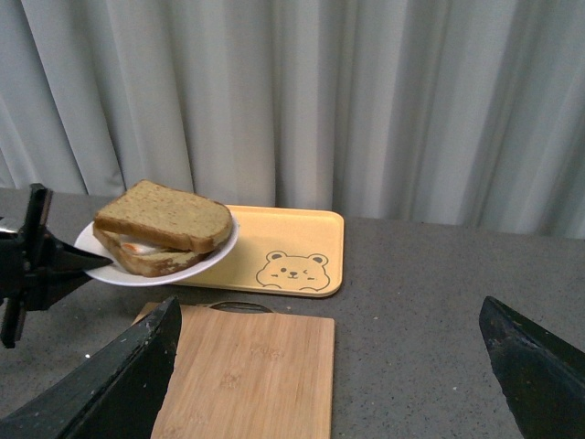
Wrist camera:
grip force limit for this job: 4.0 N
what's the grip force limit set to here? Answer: the grip force limit is 4.0 N.
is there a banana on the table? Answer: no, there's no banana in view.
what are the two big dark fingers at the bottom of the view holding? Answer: nothing, they're open and empty
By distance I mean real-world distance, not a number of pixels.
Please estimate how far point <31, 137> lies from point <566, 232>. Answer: Roughly 39.9 inches.
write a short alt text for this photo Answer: a toasted sandwich on a white plate by a yellow tray with a bear face and a wooden board on a dark table.
